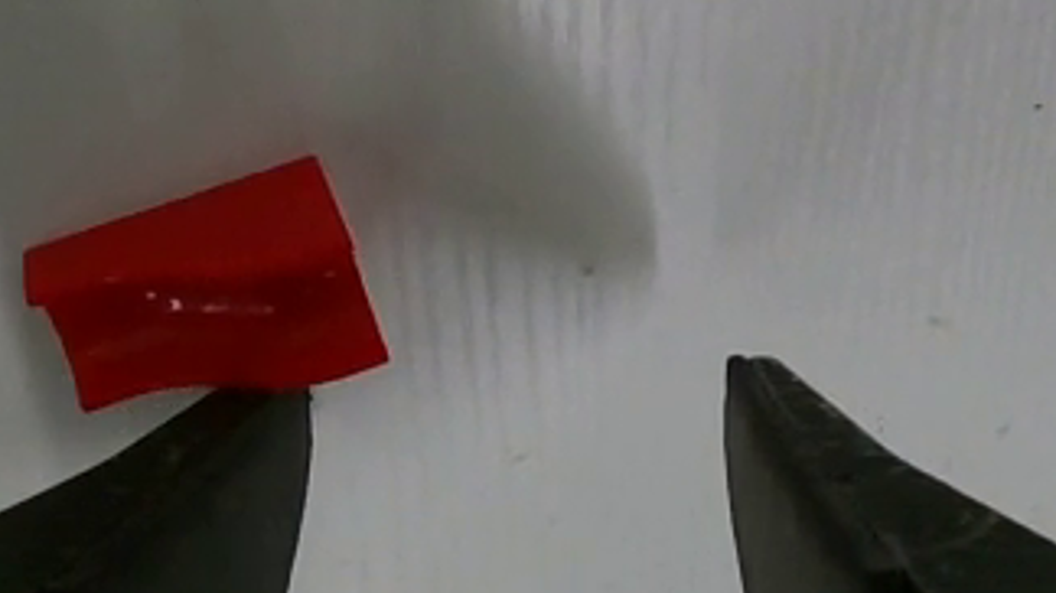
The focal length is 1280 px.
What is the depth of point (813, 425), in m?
0.117
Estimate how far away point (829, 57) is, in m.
0.152
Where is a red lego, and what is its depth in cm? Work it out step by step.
Position in the image: (206, 285)
Edges: (65, 353), (356, 257)
Apparent span = √((356 − 65)² + (353 − 257)²) = 306 px
True span ≈ 3.0 cm
Depth = focal length × true span / apparent span = 1280 × 3.0 / 306 = 12.5 cm
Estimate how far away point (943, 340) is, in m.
0.185
